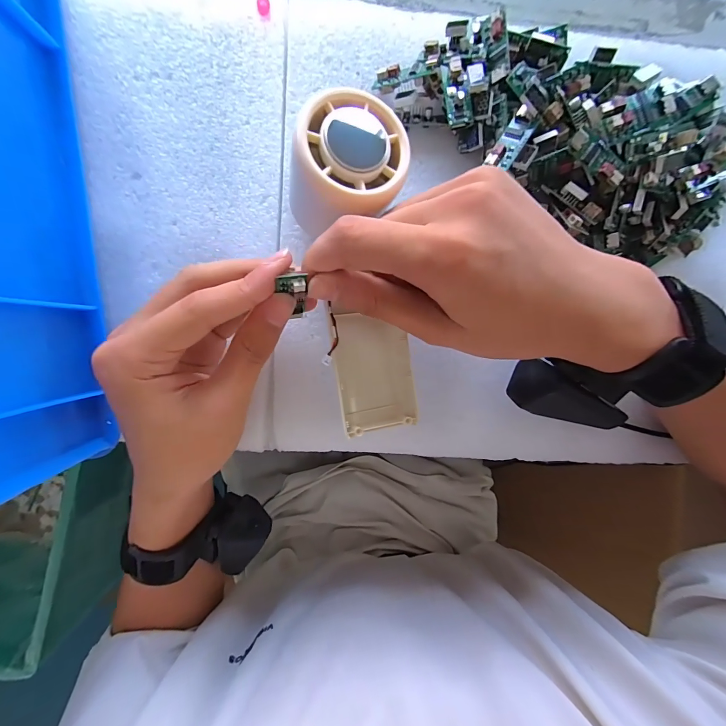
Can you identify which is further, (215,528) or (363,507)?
(363,507)

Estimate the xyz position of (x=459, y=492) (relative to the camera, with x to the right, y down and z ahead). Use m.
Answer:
(0.107, 0.145, 0.383)

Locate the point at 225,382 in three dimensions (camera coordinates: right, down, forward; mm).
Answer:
(-65, 9, 161)

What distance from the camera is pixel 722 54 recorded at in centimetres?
22.6

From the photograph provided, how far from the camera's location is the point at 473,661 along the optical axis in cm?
20.1

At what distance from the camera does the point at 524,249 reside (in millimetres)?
130

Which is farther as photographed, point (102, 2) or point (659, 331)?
point (102, 2)

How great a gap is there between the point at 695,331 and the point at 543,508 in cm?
42.8

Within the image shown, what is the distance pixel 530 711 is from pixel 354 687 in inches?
3.55

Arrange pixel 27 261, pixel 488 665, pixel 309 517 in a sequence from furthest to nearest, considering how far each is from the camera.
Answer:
1. pixel 309 517
2. pixel 488 665
3. pixel 27 261

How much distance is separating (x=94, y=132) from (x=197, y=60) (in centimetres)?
7.4

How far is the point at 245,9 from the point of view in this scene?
0.199 metres

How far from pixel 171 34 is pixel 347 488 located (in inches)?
14.71

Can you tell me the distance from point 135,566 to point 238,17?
1.092 ft

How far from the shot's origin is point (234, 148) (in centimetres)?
20.7

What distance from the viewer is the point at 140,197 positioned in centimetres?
20.6

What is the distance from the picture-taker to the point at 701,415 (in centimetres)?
19.8

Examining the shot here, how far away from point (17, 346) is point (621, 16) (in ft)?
1.418

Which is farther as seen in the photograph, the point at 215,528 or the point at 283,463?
the point at 283,463

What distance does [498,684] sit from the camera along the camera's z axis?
186 millimetres

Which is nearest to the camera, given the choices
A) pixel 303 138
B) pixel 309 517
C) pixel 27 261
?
pixel 303 138

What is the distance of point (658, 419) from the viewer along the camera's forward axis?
0.735ft

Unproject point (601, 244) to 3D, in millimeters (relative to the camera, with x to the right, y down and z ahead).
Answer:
(144, -72, 208)
